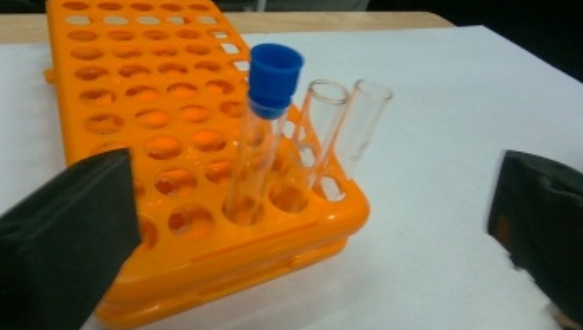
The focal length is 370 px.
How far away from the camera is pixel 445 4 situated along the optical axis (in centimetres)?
119.2

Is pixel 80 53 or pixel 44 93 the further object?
pixel 44 93

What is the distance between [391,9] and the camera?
4.602ft

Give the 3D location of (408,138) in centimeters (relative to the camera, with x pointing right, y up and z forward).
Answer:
(9.8, 2.2, 31.2)

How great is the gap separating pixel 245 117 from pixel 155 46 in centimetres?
14.9

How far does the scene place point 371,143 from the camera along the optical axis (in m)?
0.294

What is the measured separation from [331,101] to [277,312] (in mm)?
107

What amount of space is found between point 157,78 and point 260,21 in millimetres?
287

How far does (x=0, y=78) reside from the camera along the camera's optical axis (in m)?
0.246

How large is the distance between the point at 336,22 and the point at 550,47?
2.366ft

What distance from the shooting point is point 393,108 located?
0.341 m

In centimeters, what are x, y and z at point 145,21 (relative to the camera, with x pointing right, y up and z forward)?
(-10.7, 10.5, 25.9)

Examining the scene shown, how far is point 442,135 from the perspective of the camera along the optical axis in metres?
0.327

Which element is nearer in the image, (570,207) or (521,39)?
(570,207)

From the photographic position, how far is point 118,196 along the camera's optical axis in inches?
3.00

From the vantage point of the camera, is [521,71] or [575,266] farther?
[521,71]

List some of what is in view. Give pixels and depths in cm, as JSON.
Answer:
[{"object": "orange rack", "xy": [174, 142], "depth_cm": 17.8}]

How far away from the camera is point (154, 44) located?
0.235m
